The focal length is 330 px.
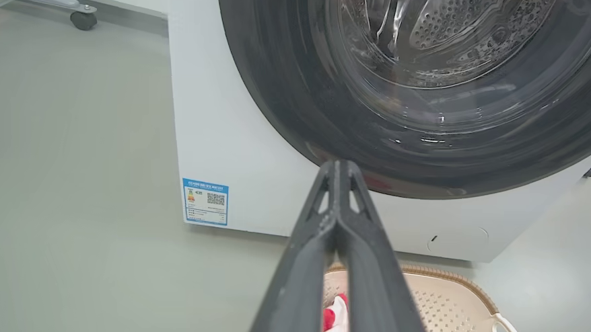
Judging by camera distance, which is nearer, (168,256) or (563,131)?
(563,131)

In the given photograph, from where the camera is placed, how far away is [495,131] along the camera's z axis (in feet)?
1.344

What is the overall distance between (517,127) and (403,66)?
0.171 m

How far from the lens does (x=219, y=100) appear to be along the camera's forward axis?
0.438 meters

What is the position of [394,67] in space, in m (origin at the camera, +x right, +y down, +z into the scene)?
(0.130, -0.129, 0.418)

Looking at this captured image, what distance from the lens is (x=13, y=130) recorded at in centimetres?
69.5

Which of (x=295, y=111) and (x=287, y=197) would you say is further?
(x=287, y=197)

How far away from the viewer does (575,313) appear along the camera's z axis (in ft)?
2.136

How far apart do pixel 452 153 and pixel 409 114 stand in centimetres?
7.8

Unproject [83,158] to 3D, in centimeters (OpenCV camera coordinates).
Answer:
(-40.8, -1.4, 68.0)

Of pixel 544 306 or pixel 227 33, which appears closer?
pixel 227 33

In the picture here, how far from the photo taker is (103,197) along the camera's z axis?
2.067 ft

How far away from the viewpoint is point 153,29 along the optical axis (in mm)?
1077

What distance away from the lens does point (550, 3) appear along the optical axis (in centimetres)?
34.0

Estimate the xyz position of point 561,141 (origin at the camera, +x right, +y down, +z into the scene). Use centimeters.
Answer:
(34.6, -3.2, 38.8)

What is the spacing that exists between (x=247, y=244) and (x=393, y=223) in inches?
10.60

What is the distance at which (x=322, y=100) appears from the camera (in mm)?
399

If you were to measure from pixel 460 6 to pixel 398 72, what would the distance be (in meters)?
0.104

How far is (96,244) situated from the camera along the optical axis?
56.5 centimetres

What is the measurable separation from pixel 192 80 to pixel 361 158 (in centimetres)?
23.6

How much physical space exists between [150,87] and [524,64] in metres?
0.834
